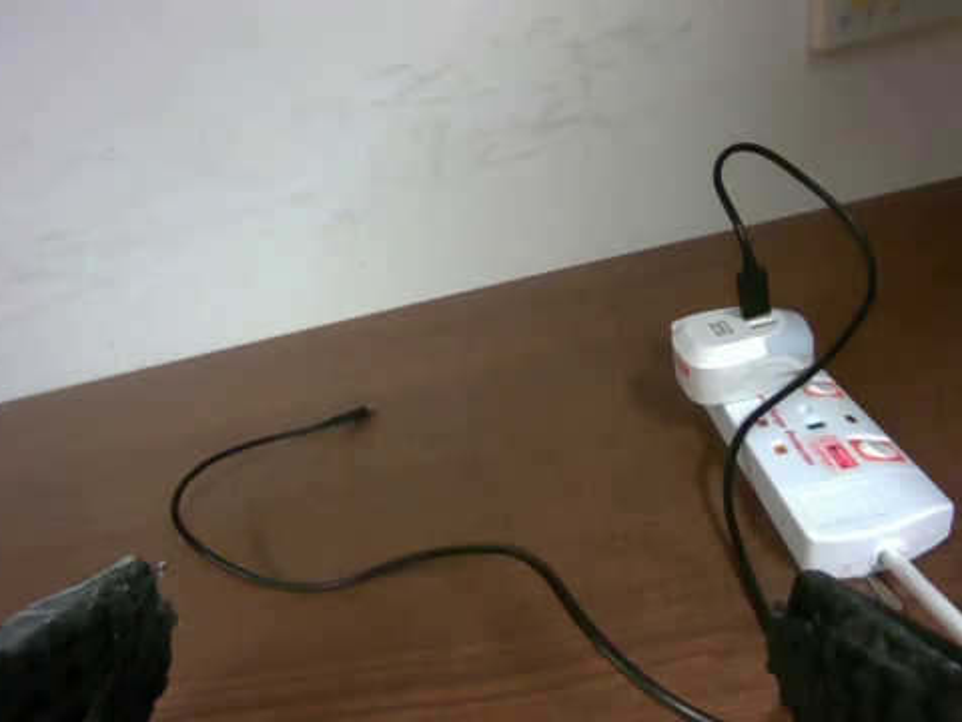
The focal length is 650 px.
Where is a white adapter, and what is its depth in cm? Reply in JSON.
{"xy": [738, 357], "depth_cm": 34.0}
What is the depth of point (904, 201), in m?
0.581
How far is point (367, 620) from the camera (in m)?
0.315
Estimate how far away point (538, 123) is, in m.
0.558
